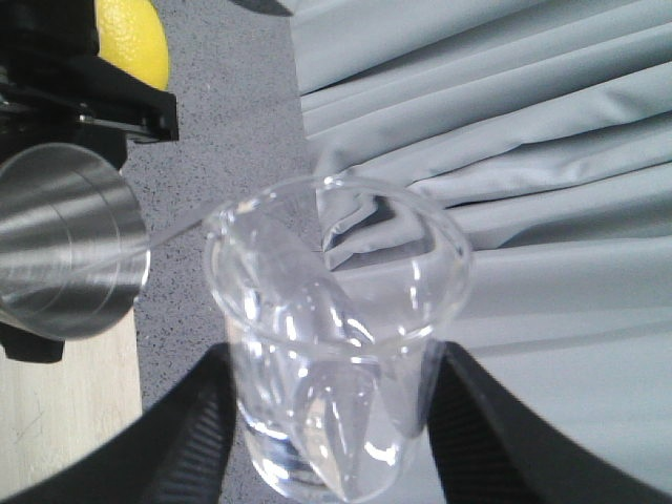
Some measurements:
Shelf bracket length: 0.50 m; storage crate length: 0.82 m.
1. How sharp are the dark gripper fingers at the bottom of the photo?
Blurry and out of focus
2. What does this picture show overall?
A clear glass vessel is in front of dark gripper fingers, with a shiny metal cup, black mechanical parts and a yellow object to the left and draped grey fabric to the right.
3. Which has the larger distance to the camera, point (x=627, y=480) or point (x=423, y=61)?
Point (x=423, y=61), by depth.
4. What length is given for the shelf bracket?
0.50 m
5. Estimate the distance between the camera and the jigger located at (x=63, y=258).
Roughly 13.2 cm from the viewpoint.
